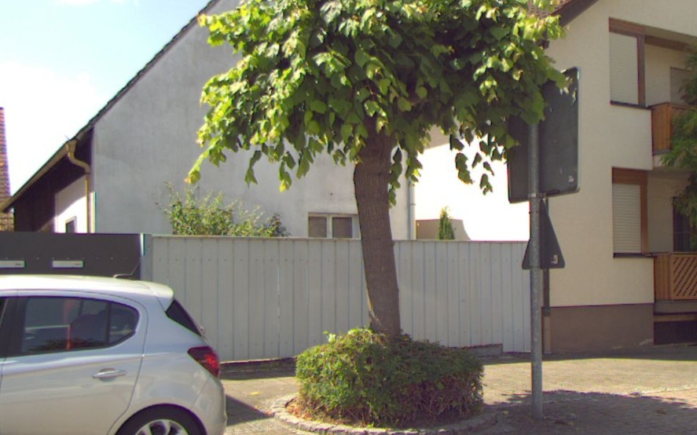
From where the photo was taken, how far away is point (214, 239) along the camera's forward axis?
35.9 feet

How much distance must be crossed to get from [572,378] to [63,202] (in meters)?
10.0

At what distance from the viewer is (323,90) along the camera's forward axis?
279 inches

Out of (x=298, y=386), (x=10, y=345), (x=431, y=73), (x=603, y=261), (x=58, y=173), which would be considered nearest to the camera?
(x=10, y=345)

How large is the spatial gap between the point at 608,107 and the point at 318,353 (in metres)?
9.13

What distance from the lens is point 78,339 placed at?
5700 millimetres

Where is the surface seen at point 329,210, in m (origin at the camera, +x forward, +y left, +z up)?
(15.05, 0.35, 0.12)

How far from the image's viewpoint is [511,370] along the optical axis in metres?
10.8

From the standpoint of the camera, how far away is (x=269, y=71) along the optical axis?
289 inches

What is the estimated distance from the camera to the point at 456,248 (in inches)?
509

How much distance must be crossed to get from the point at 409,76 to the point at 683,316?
12.8 meters

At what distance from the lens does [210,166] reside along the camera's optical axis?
45.3 feet

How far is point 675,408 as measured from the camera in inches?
330

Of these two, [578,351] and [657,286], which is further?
[657,286]

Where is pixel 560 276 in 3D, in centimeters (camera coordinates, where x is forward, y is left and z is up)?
(1390, -385, -103)

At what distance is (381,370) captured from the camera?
25.2 ft

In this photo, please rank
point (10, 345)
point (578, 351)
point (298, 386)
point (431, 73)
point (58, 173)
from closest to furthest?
point (10, 345) < point (431, 73) < point (298, 386) < point (578, 351) < point (58, 173)

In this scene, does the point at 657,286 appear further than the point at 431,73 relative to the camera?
Yes

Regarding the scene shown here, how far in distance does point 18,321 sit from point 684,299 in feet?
43.6

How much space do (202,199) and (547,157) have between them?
5.54 meters

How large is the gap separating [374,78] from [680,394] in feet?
18.4

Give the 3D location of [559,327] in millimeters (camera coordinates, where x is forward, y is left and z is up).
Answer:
(13839, -3819, -1921)

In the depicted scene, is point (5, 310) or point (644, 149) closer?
point (5, 310)
